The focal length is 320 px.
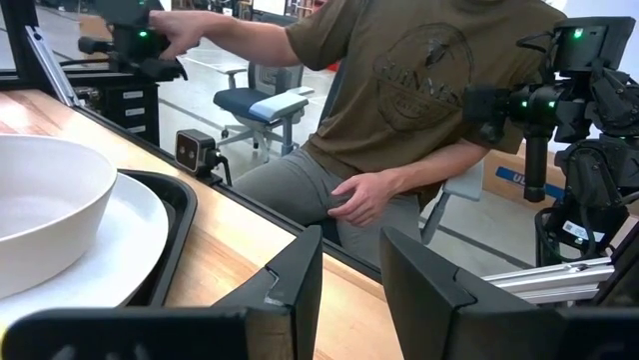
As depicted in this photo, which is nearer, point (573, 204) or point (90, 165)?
point (90, 165)

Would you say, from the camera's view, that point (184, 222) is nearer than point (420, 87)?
Yes

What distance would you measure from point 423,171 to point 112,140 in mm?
512

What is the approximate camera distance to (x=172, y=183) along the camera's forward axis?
361 millimetres

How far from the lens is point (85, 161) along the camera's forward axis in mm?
288

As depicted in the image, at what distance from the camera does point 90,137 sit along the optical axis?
0.474m

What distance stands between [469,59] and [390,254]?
0.542m

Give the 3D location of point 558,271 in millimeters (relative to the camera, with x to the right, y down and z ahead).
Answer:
(188, 70, 255)

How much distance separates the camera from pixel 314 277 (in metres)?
0.080

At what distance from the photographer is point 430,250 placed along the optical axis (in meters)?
0.084

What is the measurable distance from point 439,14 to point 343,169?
32.9cm

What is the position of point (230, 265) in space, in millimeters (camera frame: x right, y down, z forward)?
(-86, 77, 302)

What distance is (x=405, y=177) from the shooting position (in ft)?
1.881

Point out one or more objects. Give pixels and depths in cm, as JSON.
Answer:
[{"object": "seated person", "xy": [419, 91], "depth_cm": 56.8}]

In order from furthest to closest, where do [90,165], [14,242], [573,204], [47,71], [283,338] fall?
[47,71] → [573,204] → [90,165] → [14,242] → [283,338]

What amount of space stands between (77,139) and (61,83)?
17.9 cm

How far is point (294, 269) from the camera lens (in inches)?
2.88

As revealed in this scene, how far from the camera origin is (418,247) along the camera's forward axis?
87 mm
